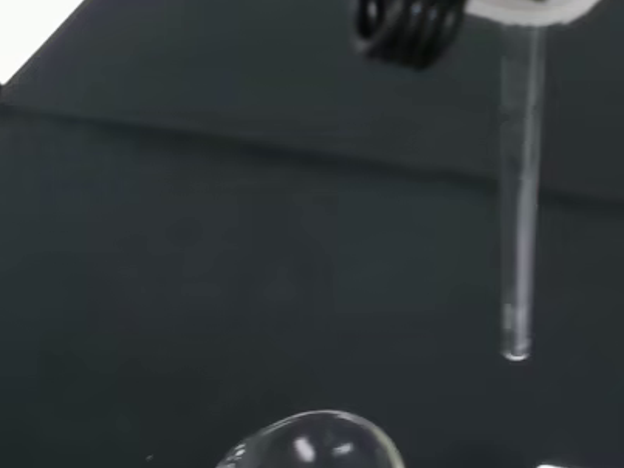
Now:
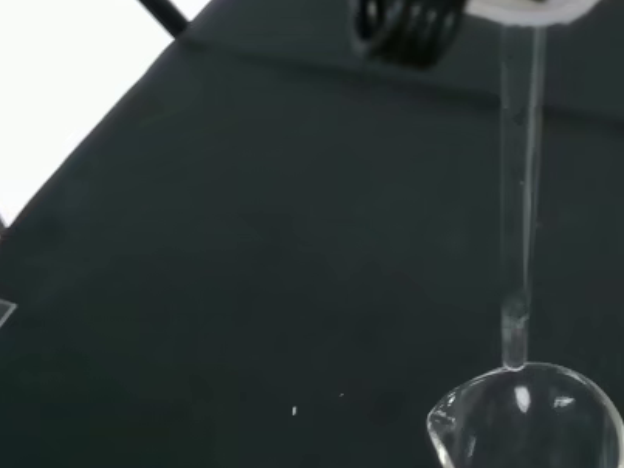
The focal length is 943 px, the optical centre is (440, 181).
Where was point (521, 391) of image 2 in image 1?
[301, 441]
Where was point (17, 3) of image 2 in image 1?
out of view
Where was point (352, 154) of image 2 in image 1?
[166, 212]
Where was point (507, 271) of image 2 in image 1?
[318, 322]
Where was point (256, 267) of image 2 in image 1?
[61, 332]
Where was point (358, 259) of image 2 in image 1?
[169, 318]
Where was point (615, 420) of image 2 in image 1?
[392, 459]
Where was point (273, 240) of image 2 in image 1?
[80, 304]
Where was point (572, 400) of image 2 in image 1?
[351, 445]
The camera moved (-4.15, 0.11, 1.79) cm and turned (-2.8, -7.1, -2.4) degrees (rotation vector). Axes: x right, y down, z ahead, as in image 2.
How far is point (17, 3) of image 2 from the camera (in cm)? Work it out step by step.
Same point in image 1: out of view, so can't triangulate
Depth ≈ 194.0 cm
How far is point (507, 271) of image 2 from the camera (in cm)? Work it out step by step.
Same point in image 1: (318, 322)
Lens distortion: small
Without the rotation = (318, 322) rotated by (2.8, 7.1, 2.4) degrees = (431, 271)
Parallax in x = 431 − 507 = -76 px
Pixels from centre = 431 − 440 = -9 px
Depth = (focal length × move right − pixels from centre × move ahead) / parallax = (943 × (-4.15) − (-9) × 1.79) / (-76) = (-3913.45 − (-16.11)) / (-76) = -3897.34 / (-76) = 51.3 cm
